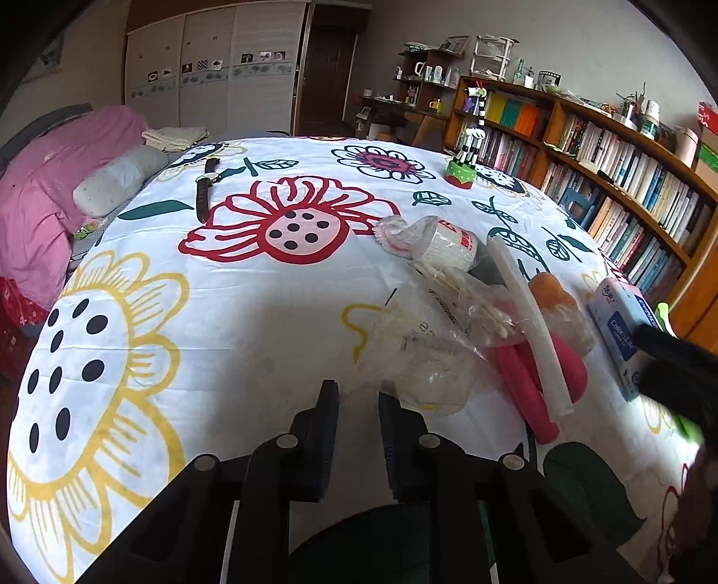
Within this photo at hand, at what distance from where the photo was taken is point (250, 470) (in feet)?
0.215

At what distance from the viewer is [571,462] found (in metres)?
0.121

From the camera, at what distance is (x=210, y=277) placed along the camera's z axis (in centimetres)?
17.2

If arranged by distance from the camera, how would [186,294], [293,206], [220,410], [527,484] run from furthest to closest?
[293,206] → [186,294] → [220,410] → [527,484]

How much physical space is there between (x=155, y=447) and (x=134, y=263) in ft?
0.517

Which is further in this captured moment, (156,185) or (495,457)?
(156,185)

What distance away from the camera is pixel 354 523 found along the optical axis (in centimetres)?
9.5

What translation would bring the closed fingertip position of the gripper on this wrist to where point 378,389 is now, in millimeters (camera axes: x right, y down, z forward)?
(9, 3, 8)

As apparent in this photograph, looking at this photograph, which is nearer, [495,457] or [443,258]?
[495,457]

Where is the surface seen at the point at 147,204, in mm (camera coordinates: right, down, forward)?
(-246, -129, 229)

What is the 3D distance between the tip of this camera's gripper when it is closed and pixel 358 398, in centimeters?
0.8

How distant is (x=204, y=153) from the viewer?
346mm

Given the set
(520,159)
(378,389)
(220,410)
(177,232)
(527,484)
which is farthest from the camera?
(520,159)

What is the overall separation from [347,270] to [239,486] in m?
0.157

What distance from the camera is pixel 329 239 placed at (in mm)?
217

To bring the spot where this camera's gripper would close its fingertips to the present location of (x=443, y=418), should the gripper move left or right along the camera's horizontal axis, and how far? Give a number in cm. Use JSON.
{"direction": "right", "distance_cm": 4.4}

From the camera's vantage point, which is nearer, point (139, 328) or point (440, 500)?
point (440, 500)

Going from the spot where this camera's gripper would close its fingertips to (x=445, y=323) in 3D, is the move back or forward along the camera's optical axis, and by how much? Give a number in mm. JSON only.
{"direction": "forward", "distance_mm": 34}

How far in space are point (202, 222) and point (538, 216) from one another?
476 mm

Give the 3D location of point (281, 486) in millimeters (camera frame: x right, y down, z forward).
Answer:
(-22, 47, 64)

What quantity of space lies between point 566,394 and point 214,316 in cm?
19.5

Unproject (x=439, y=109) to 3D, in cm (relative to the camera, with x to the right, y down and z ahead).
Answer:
(61.0, -160.1, 164.0)

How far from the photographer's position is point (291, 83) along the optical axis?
2.333 meters

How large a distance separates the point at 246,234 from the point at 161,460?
178mm

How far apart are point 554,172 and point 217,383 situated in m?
1.390

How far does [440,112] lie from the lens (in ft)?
5.311

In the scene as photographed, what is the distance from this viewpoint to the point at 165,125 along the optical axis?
212.0 cm
